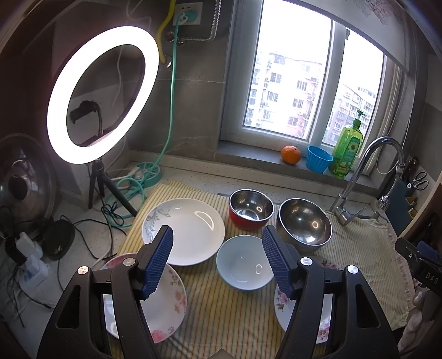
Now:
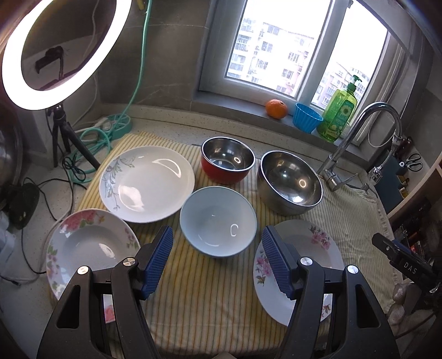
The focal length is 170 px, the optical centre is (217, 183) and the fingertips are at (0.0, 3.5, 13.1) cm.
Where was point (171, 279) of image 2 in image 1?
[207, 309]
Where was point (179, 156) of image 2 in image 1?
[210, 208]
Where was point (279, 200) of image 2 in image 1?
[295, 243]
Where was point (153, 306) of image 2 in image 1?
[191, 330]
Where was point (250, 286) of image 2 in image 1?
[272, 312]
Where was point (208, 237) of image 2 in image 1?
[237, 276]
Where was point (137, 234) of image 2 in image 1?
[181, 276]
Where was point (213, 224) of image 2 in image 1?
[242, 265]
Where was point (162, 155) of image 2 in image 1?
[196, 207]
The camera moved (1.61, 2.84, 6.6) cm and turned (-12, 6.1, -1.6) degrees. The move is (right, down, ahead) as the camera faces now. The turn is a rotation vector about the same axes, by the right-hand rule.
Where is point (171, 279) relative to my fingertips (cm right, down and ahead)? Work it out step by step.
Match in image 1: (207, 309)
Lens distortion: too large to triangulate
Depth ≈ 21.5 cm
Right of the camera ≈ -6.8 cm
Down from the camera ≈ 14.1 cm
Offset = (right, down, depth) - fingertips = (-6.8, 14.1, 21.5) - (0.0, 3.5, 13.1) = (-6.8, 10.6, 8.4) cm
Between the fingers? no
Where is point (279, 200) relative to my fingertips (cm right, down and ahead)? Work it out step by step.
Match in image 1: (295, 243)
Lens distortion: too large to triangulate
Depth ≈ 27.1 cm
Right of the camera ≈ 10.4 cm
Down from the camera ≈ 2.9 cm
Offset = (right, down, depth) - fingertips = (10.4, 2.9, 27.1) - (0.0, 3.5, 13.1) = (10.4, -0.6, 14.0) cm
Between the fingers? no
